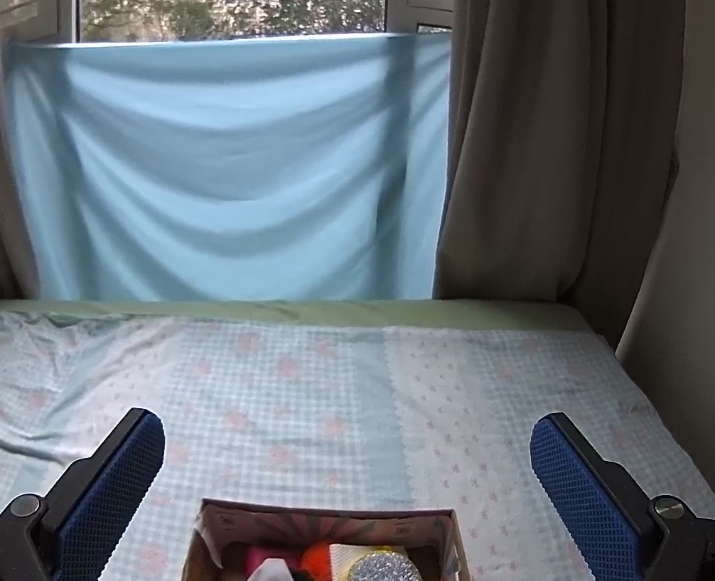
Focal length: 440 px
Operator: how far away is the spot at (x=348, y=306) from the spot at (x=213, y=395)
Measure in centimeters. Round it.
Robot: Estimated: 40 cm.
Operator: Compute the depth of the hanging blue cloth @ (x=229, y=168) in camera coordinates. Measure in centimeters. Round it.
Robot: 108 cm, roughly.
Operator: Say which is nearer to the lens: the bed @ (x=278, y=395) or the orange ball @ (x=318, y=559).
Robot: Should be the orange ball.
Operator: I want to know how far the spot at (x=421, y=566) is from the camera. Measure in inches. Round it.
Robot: It's about 20 in away.
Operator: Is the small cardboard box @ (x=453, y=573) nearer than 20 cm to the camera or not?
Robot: No.
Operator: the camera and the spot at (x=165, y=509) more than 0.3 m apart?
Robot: Yes.
